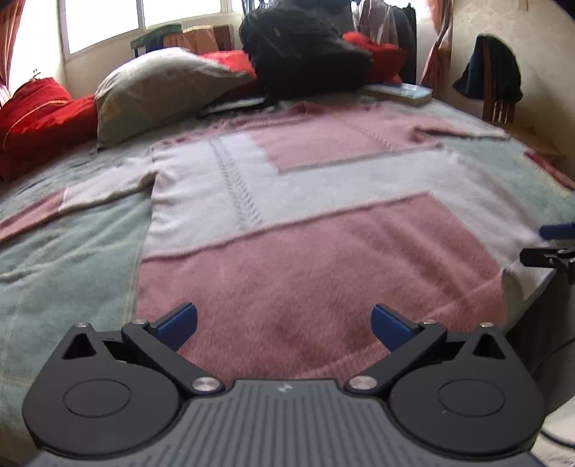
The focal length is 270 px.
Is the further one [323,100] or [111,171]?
[323,100]

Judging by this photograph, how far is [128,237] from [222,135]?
275 millimetres

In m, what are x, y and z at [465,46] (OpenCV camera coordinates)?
(1.278, -1.385, 1.180)

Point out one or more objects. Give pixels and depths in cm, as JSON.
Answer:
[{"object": "pink-and-white sweater", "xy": [306, 223], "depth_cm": 23.2}]

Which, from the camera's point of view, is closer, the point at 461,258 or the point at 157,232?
the point at 461,258

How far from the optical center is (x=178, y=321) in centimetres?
11.2

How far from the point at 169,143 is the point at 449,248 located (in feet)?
1.52

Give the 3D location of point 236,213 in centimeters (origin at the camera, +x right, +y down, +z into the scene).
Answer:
(-4.6, -2.7, 25.0)

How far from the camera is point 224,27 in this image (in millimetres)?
1405

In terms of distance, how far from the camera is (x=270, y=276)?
188mm

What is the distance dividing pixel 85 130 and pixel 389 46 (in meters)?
1.17

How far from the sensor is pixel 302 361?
144 mm

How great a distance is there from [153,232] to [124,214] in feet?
0.27

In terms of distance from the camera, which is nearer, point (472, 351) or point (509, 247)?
point (472, 351)

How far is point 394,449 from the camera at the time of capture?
0.04m

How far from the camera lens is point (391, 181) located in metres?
0.28

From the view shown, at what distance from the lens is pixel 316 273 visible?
0.622 ft

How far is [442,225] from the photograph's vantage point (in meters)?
0.23
